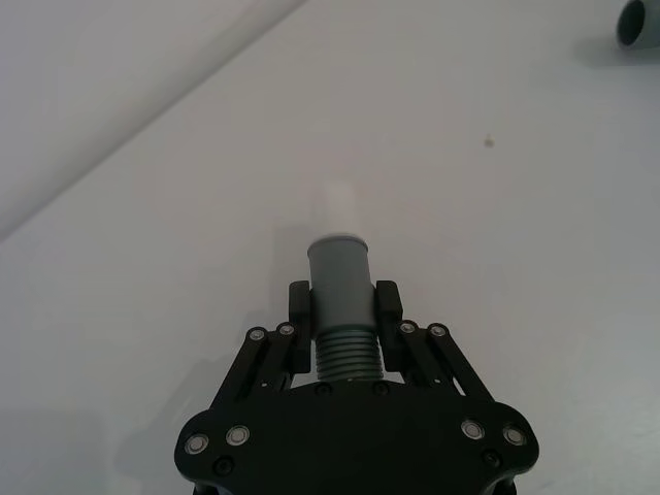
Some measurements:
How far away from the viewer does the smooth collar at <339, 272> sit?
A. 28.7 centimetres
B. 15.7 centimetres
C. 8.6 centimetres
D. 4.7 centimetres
B
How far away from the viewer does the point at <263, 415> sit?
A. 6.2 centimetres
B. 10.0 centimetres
B
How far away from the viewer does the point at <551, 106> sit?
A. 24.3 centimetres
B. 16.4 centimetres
A
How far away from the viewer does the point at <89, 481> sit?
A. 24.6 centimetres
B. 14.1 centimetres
B
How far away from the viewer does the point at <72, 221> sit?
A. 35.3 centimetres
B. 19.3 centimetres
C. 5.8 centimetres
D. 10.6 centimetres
B
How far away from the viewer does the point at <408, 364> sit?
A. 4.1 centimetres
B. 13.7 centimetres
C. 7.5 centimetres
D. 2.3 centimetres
B
